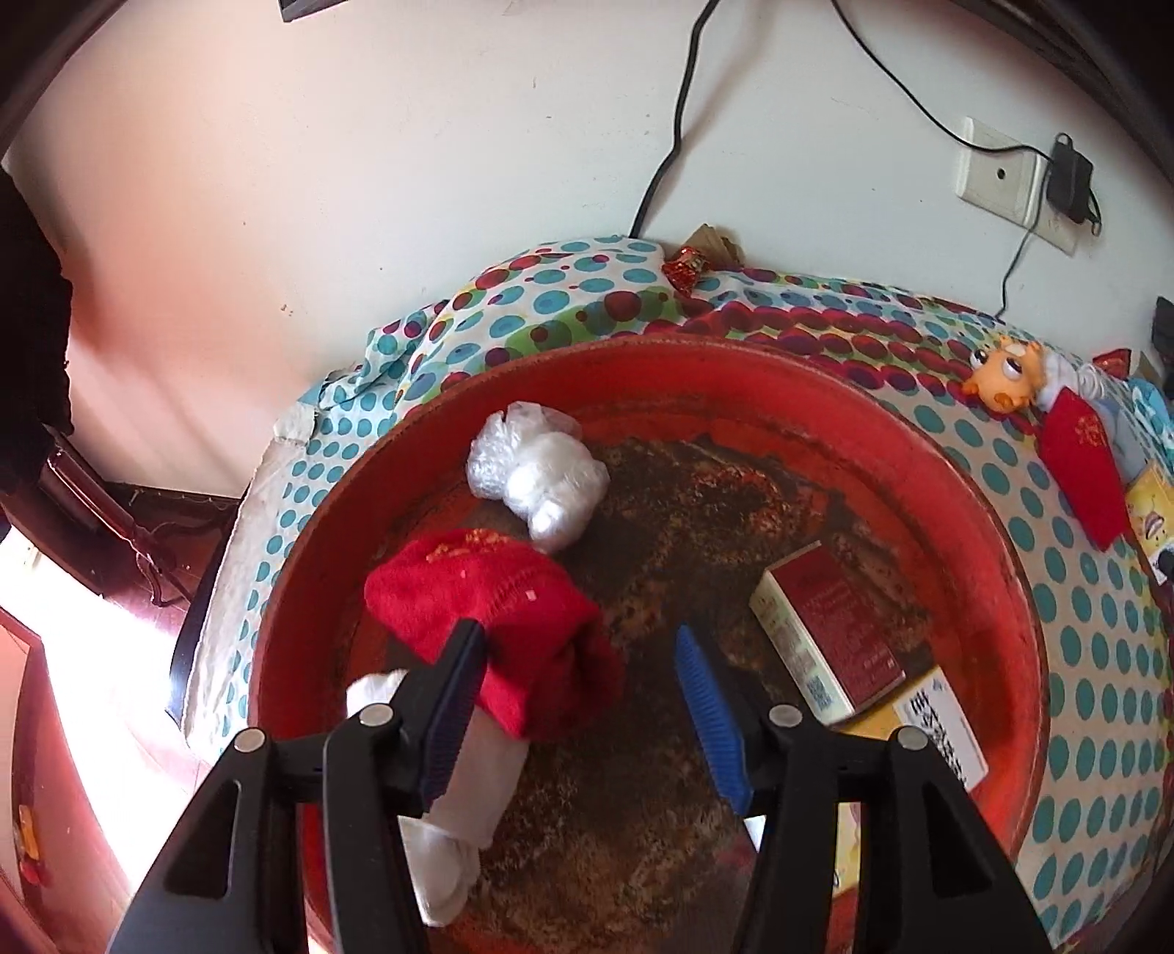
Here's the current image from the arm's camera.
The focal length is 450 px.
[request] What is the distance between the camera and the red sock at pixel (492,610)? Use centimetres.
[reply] I'd estimate 12.1 cm.
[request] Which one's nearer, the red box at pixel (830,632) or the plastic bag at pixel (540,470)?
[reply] Going with the red box.
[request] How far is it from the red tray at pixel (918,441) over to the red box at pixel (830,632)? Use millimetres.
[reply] Somewhere around 108 mm.
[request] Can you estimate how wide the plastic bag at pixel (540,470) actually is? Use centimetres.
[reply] Close to 4.6 cm.
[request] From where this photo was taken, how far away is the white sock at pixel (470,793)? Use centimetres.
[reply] Roughly 11.4 cm from the viewpoint.
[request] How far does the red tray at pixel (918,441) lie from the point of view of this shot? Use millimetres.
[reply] I'd say 165 mm.
